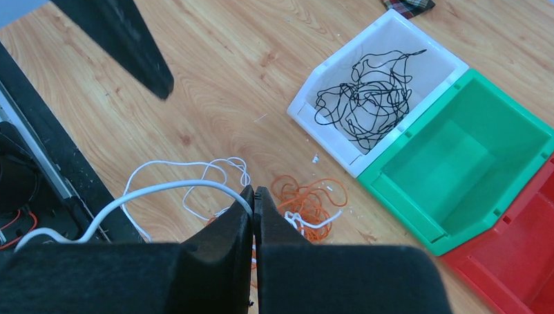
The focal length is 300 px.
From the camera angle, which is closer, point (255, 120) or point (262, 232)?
point (262, 232)

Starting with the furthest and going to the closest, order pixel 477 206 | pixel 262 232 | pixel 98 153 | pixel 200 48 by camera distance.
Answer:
pixel 200 48 > pixel 98 153 > pixel 477 206 > pixel 262 232

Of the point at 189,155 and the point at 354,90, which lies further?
the point at 354,90

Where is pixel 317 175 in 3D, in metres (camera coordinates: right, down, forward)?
(0.052, 0.023, 0.384)

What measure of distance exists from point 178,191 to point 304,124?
0.179 metres

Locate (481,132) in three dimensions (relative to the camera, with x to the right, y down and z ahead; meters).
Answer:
(0.263, -0.032, 0.386)

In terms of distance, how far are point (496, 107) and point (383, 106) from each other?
124mm

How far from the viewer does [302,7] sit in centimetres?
47.3

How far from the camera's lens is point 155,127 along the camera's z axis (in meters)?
0.399

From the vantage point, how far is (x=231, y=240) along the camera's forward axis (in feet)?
0.263

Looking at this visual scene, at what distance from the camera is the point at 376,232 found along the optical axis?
1.190 feet

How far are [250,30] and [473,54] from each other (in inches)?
13.44

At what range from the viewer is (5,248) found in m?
0.333

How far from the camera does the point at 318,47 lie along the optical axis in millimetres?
449

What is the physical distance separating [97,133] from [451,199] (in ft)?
1.540

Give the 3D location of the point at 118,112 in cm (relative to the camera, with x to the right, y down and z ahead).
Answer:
(-22.0, -6.2, 40.5)

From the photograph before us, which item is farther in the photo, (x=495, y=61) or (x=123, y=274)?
(x=495, y=61)

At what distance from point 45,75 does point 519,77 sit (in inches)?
27.37

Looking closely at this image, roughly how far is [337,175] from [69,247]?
1.200 feet

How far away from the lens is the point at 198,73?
429 mm

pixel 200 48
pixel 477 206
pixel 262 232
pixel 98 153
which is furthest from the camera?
pixel 200 48

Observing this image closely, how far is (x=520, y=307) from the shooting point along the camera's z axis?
0.301 m

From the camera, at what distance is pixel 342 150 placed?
0.354 meters
